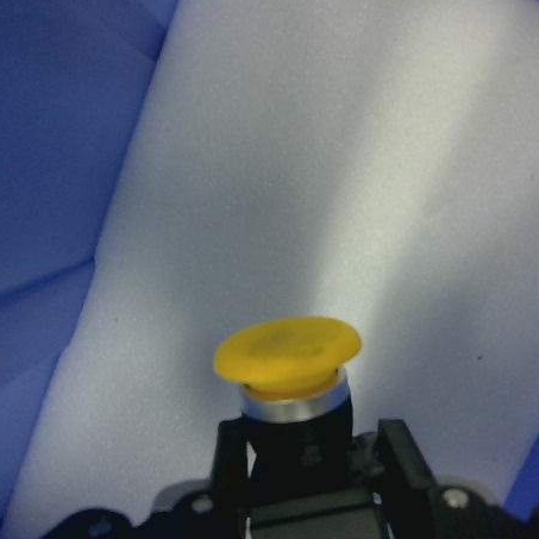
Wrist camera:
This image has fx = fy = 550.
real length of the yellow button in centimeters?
Roughly 4.1 centimetres.

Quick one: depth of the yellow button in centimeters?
It's about 14.9 centimetres away.

